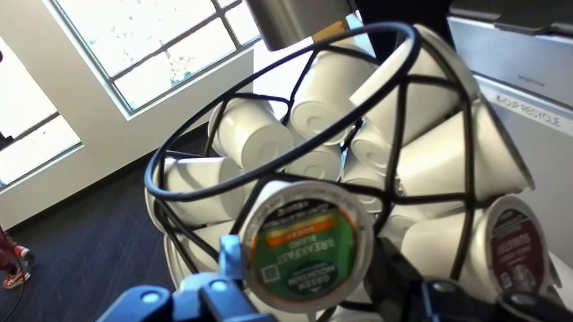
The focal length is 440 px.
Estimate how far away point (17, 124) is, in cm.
440.9
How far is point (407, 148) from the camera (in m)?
0.218
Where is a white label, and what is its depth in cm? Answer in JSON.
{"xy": [539, 114], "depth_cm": 28.6}
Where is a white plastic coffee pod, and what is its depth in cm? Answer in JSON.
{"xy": [306, 249], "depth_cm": 15.9}
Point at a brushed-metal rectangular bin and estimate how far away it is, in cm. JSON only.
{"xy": [568, 198], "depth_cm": 30.3}
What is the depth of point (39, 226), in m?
4.793
